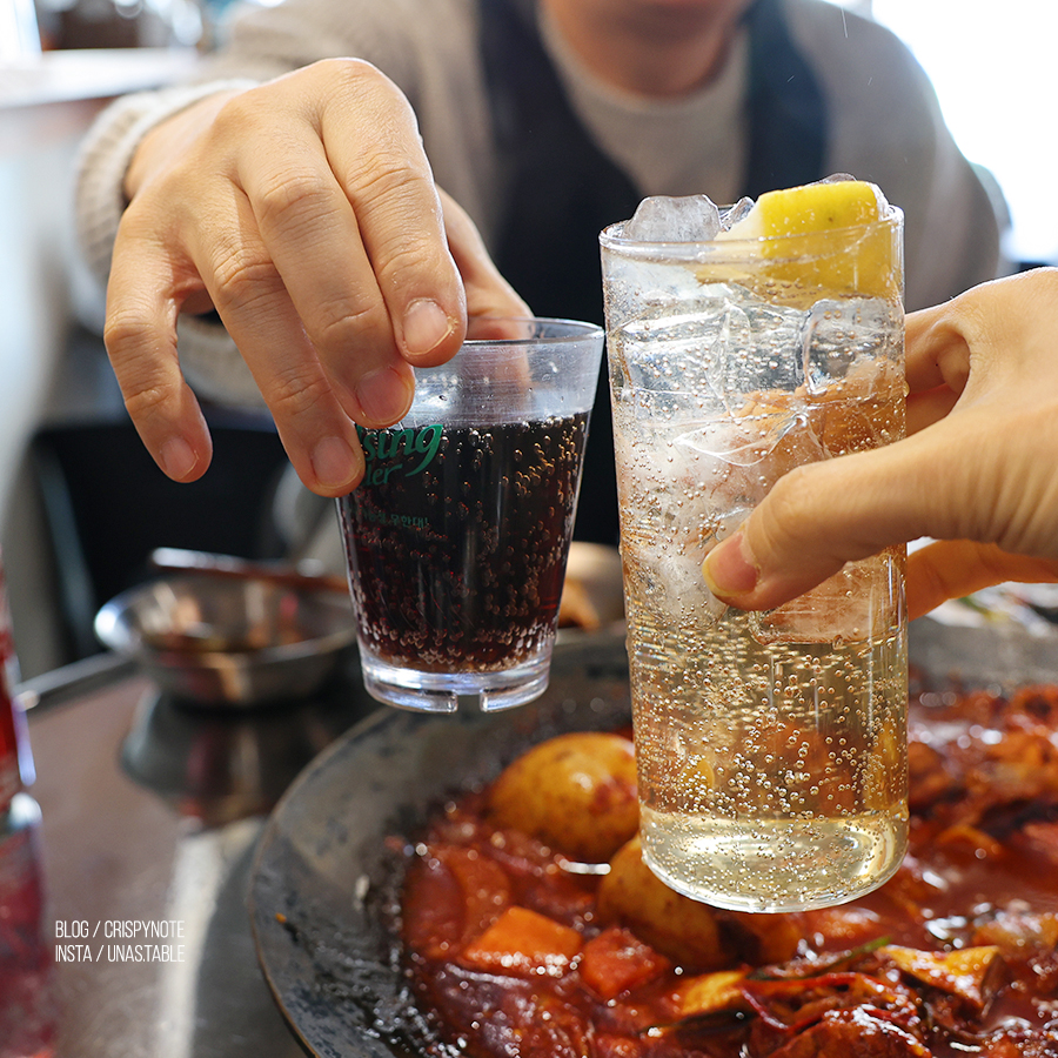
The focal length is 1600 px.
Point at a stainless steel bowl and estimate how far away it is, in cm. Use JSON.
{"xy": [229, 637], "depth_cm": 67.8}
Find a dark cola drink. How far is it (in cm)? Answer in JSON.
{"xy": [462, 540], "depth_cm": 37.4}
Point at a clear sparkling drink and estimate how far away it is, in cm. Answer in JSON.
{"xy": [796, 667], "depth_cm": 34.2}
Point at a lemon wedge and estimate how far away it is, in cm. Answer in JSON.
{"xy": [823, 241], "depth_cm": 32.3}
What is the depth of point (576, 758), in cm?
50.3
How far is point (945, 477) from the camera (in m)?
0.309
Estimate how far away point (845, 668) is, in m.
0.344
